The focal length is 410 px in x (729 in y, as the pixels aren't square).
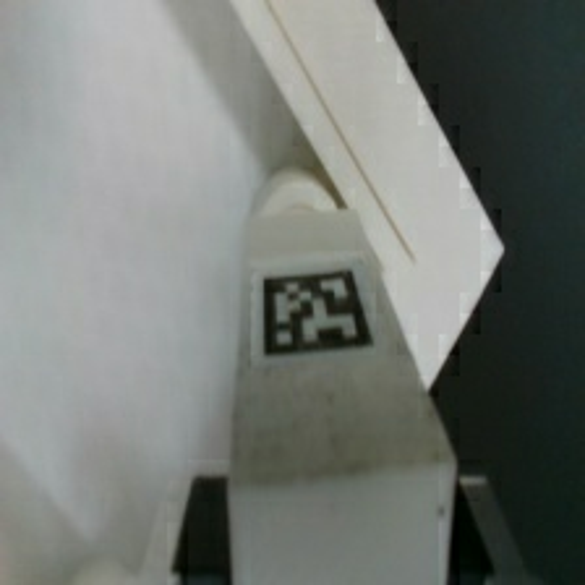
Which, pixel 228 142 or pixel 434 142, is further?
pixel 228 142

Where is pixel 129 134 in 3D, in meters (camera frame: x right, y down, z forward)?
(-0.058, -0.030, 0.144)

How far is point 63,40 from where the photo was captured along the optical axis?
13.8 centimetres

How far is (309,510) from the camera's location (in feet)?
0.197

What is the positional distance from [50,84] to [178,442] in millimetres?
85

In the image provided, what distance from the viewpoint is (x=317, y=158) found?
0.148m

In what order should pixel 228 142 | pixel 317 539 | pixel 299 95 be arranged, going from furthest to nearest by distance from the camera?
pixel 228 142 → pixel 299 95 → pixel 317 539

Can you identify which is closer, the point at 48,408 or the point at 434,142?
the point at 434,142

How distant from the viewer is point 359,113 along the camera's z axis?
12.2 cm

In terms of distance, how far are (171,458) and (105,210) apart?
2.30 inches

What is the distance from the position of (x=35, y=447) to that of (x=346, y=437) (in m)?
0.145

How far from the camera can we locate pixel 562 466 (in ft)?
0.575

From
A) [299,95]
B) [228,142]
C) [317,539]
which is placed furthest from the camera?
[228,142]

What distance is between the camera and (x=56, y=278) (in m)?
0.150

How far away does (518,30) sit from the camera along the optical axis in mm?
149

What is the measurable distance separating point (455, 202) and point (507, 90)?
0.147 feet

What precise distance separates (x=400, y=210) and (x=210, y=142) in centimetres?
6.7

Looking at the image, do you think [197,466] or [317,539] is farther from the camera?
[197,466]

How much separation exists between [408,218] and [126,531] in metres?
0.129

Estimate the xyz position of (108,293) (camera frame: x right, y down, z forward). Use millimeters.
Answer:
(-69, 1, 152)

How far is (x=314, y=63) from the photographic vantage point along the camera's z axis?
11.9cm

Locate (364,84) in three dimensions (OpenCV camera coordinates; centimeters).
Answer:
(2.0, -3.3, 12.0)

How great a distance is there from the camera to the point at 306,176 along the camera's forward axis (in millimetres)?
134
